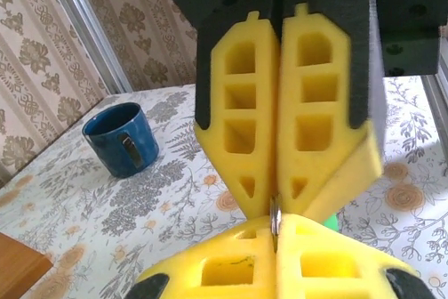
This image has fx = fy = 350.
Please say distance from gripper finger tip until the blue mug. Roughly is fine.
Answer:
0.44 meters.
